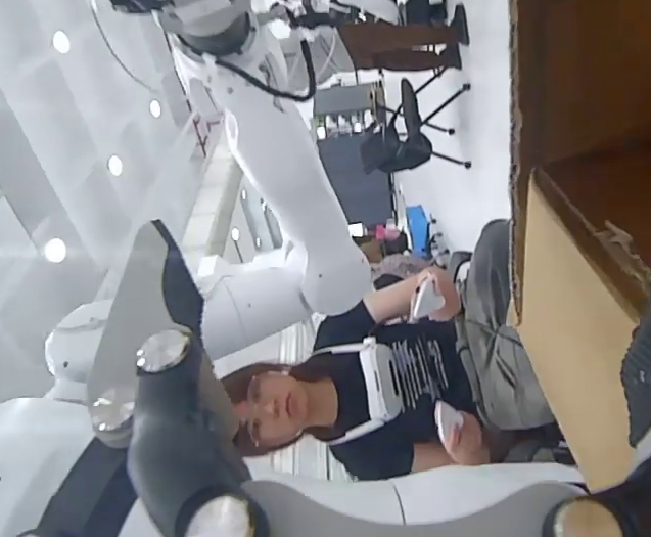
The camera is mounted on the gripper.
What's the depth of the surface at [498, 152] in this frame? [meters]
2.560

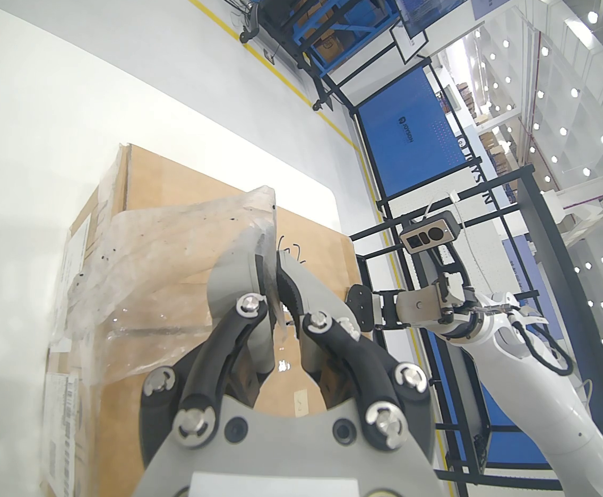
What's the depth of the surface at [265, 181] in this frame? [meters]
0.531

